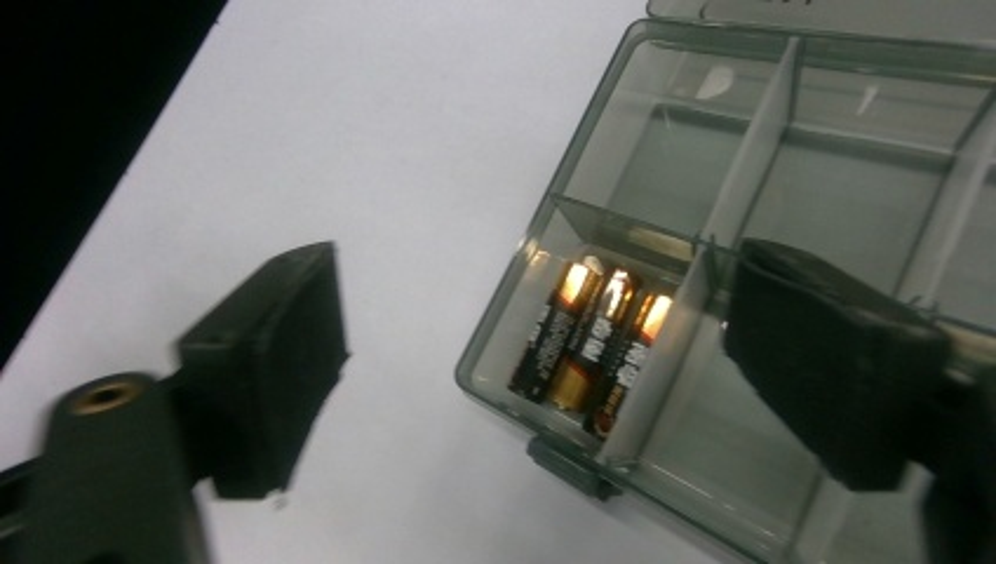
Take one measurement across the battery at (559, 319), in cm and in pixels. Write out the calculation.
True size ≈ 5.4 cm
Edge pixels: (522, 395), (591, 257)
Apparent size = √((591 − 522)² + (395 − 257)²) = 154 px
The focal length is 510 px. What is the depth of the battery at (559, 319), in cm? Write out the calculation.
Distance from the camera = focal length × true size / apparent size = 510 × 5.4 / 154 = 17.9 cm
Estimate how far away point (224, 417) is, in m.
0.07
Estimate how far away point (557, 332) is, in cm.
17.2
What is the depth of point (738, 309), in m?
0.10
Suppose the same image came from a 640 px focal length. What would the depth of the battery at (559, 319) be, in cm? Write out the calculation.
Distance from the camera = focal length × true size / apparent size = 640 × 5.4 / 154 = 22.4 cm
